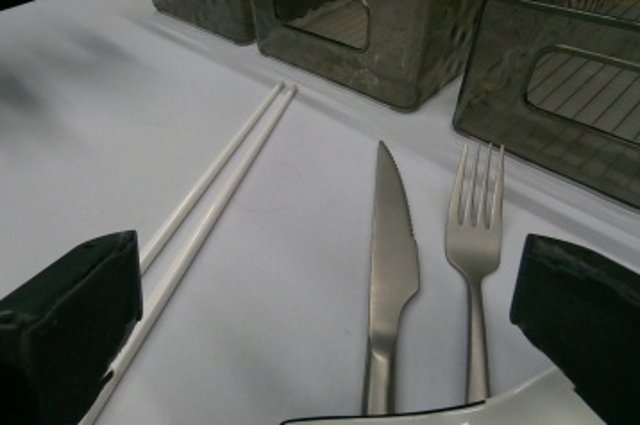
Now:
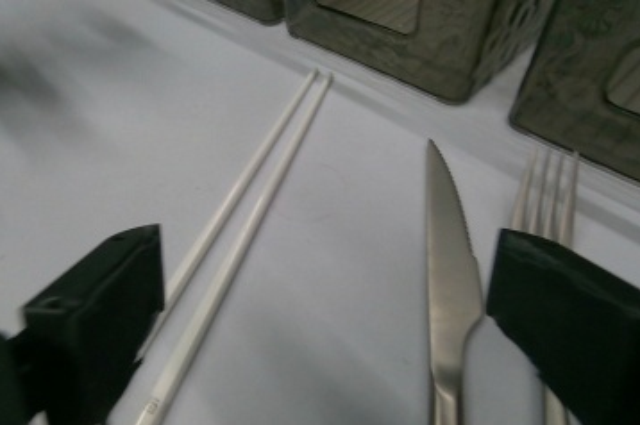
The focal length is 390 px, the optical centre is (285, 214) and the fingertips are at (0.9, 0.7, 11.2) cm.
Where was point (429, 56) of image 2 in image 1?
[381, 69]
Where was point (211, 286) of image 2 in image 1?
[170, 269]
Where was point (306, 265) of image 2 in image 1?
[260, 250]
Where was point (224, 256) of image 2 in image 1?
[184, 242]
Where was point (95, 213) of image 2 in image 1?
[66, 206]
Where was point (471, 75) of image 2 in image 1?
[417, 85]
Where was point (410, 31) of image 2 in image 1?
[362, 46]
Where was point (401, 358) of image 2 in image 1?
[343, 328]
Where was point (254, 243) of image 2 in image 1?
[214, 231]
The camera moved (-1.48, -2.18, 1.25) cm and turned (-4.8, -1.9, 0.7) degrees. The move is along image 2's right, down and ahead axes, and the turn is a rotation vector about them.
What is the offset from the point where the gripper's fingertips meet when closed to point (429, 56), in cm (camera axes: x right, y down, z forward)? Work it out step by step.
Same point in image 1: (381, 69)
Lens distortion: small
Without the rotation = (381, 69) rotated by (4.8, 1.9, -0.7) degrees = (397, 28)
Shift in x = 397 - 429 = -32 px
Pixels from centre = 397 - 285 = 112 px
Depth = (focal length * move right - pixels from centre * move ahead) / shift = (390 * (-1.48) - 112 * 1.25) / (-32) = (-577.2 - 140) / (-32) = -717.2 / (-32) = 22.4 cm
Right of the camera ≈ 8.4 cm
Down from the camera ≈ -9.2 cm
From the fingertips = (right, down, depth) - fingertips = (8.4, -9.2, 22.4) - (0.9, 0.7, 11.2) = (7.5, -9.9, 11.2) cm
Between the fingers? no
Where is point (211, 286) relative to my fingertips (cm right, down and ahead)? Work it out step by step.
Same point in image 1: (170, 269)
Lens distortion: small
Without the rotation = (170, 269) rotated by (4.8, 1.9, -0.7) degrees = (185, 237)
Shift in y = 237 - 286 = -49 px
Pixels from centre = 237 - 214 = 23 px
Depth = (focal length * move down - pixels from centre * move ahead) / shift = (390 * (-2.18) - 23 * 1.25) / (-49) = (-850.2 - 28.75) / (-49) = -878.95 / (-49) = 17.9 cm
Right of the camera = (x - centre x) * depth / focal length = (211 - 285) * 17.9 / 390 = -3.4 cm
Down from the camera = (y - centre y) * depth / focal length = (286 - 214) * 17.9 / 390 = 3.3 cm
From the fingertips = (right, down, depth) - fingertips = (-3.4, 3.3, 17.9) - (0.9, 0.7, 11.2) = (-4.3, 2.6, 6.7) cm
Between the fingers? no
